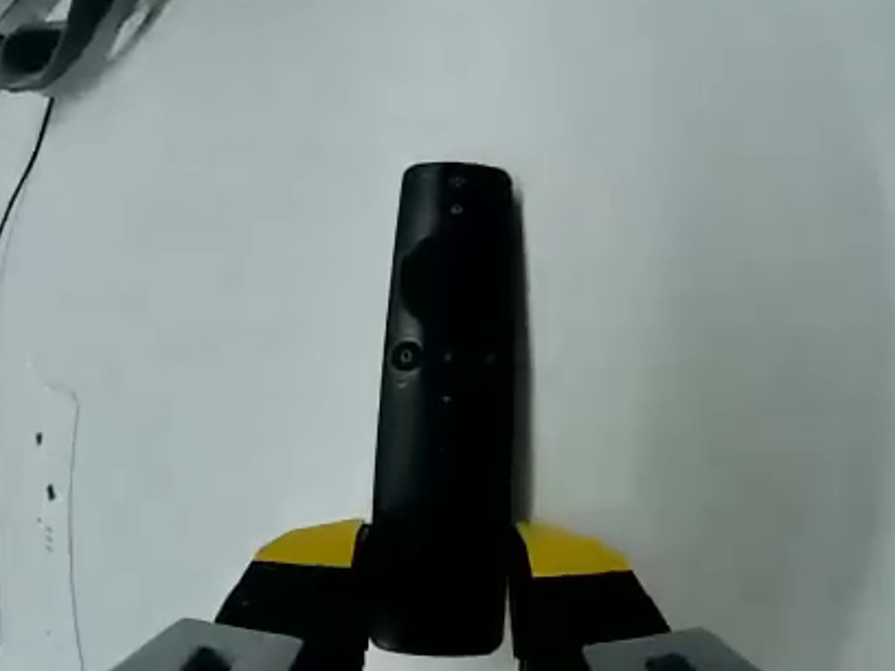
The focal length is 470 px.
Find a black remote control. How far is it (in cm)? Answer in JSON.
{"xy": [444, 485], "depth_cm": 10.7}
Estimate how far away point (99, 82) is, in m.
0.271
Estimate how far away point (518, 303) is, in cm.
14.5
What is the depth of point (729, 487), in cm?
11.3
